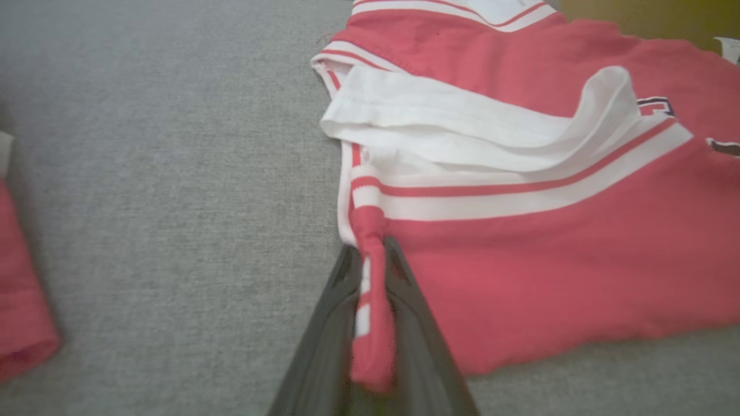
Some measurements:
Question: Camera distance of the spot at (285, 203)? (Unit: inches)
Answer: I'd estimate 4.2 in.

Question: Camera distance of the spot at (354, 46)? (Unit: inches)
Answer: I'd estimate 6.0 in.

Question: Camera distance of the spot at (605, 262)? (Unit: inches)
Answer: I'd estimate 3.9 in.

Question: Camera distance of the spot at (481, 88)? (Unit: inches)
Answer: I'd estimate 5.9 in.

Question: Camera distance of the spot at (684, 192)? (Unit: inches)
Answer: I'd estimate 4.5 in.

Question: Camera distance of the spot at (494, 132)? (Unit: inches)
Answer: I'd estimate 4.7 in.

